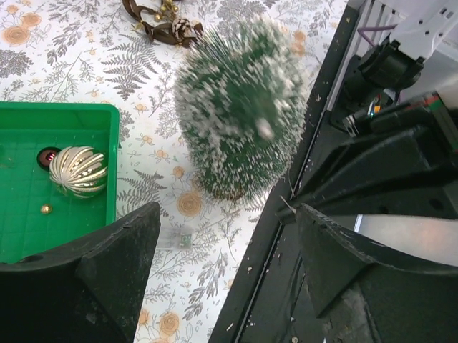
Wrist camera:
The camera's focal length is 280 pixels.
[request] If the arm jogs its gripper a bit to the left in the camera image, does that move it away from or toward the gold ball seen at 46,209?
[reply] Toward.
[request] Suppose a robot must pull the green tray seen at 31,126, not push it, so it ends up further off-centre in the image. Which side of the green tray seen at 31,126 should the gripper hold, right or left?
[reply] Left.
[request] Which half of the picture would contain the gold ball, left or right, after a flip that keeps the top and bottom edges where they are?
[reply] Right.
